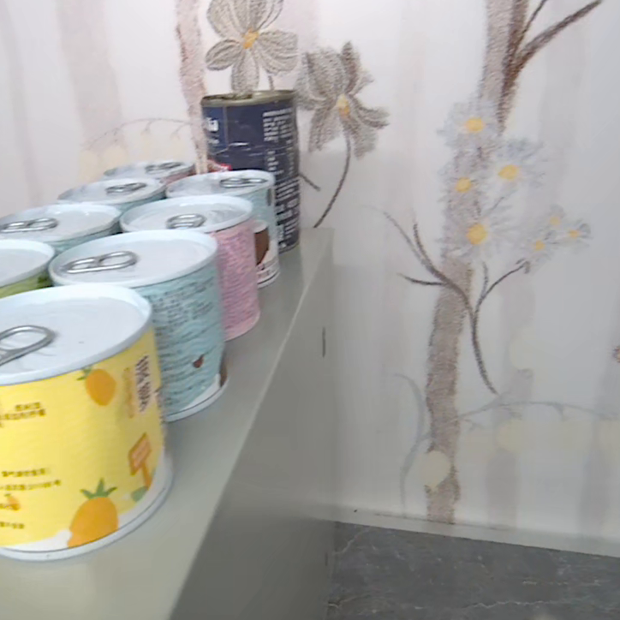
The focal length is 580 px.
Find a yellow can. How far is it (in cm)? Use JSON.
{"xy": [44, 369], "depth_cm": 16.6}
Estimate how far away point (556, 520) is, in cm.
67.8
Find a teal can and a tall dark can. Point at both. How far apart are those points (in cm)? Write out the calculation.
Teal can: at (164, 265), depth ≈ 25.1 cm
Tall dark can: at (249, 122), depth ≈ 40.8 cm
Difference in the image plane ≈ 12.0 cm
Depth difference = 40.8 - 25.1 = 15.7 cm
Total distance = sqrt(difference in the image plane^2 + depth difference^2) = sqrt(12.0^2 + 15.7^2) = 19.8 cm
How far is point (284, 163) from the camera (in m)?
0.43
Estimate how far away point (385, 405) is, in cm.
68.5
